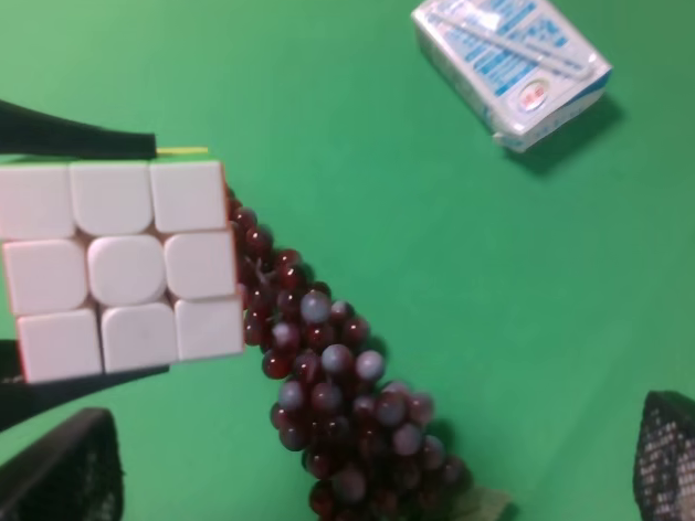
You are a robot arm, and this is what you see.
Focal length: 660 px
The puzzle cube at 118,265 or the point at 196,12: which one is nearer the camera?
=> puzzle cube at 118,265
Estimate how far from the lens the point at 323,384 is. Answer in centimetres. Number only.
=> 38.2
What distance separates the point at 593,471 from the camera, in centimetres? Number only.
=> 38.7
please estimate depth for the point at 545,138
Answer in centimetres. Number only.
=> 42.5
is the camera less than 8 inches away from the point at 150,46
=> No.
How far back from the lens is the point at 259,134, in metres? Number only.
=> 0.472
